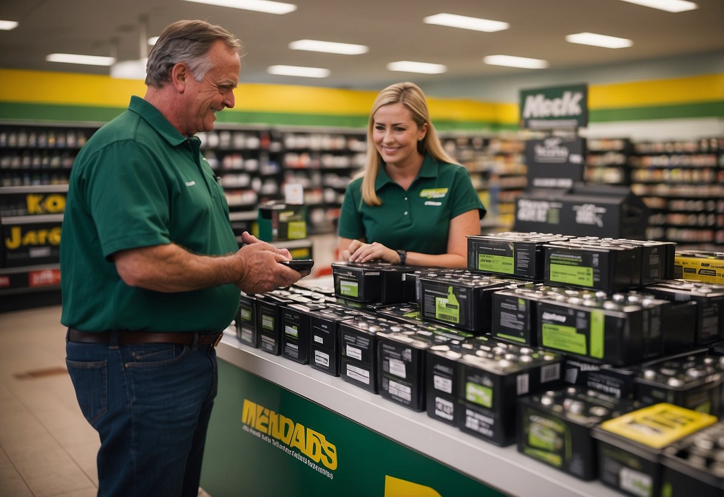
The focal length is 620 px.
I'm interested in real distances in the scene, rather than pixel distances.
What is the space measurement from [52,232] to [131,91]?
3.78 metres

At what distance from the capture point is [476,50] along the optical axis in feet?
40.6

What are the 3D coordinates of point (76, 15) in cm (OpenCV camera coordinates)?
(-414, -337, 895)

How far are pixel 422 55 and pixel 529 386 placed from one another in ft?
40.2

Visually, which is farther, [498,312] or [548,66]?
[548,66]

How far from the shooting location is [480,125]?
1688 centimetres

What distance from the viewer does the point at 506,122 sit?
17.1 m

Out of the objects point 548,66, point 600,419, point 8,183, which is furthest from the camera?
point 548,66

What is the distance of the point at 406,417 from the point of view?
1.70 m

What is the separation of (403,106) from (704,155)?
37.2ft

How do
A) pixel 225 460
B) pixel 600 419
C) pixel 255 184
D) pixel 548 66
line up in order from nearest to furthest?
pixel 600 419 < pixel 225 460 < pixel 255 184 < pixel 548 66

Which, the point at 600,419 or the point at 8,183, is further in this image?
the point at 8,183

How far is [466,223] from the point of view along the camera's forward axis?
2805mm

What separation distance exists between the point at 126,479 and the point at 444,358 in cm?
100

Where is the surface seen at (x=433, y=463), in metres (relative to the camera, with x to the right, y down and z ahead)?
(0.20, 0.59, 1.69)

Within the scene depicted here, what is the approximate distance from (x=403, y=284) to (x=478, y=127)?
15.2 m

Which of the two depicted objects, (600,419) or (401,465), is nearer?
(600,419)

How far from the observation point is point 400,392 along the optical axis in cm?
177

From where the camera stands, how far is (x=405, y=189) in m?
2.83

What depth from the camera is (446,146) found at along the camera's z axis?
15.4 m

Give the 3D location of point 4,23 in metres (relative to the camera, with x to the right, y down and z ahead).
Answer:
(-5.49, -3.45, 9.50)

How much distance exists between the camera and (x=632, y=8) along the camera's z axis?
8.76m

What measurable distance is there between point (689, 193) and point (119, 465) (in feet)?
41.7
